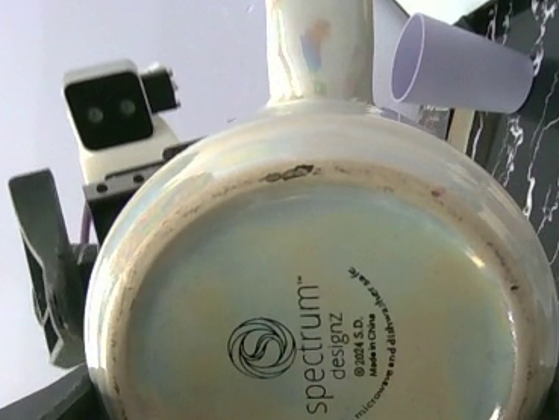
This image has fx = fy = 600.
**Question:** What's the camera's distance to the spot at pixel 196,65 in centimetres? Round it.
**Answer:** 83

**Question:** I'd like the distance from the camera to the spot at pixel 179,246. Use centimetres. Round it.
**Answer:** 9

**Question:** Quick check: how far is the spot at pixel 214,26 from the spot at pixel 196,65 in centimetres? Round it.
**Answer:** 6

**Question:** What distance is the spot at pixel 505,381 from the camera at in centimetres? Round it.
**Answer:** 9

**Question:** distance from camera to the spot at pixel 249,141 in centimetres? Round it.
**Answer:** 9

